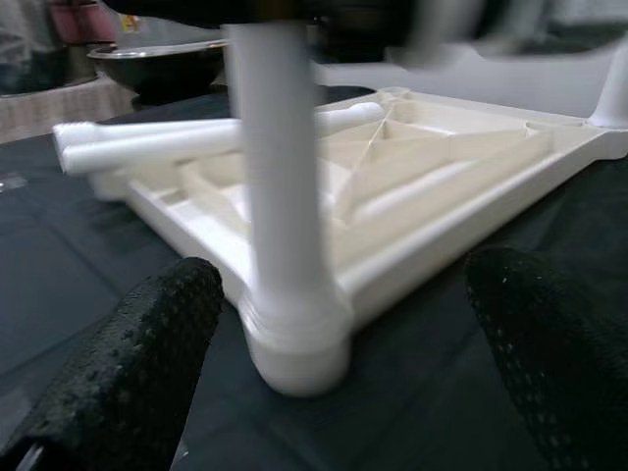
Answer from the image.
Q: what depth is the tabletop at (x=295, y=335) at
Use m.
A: 0.162 m
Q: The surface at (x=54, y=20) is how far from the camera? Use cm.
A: 89.7 cm
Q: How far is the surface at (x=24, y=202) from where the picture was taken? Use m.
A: 0.381 m
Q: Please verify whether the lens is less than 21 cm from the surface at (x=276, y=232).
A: Yes
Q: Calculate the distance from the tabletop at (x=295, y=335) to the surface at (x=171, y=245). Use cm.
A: 16.8 cm
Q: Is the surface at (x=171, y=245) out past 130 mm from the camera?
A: Yes
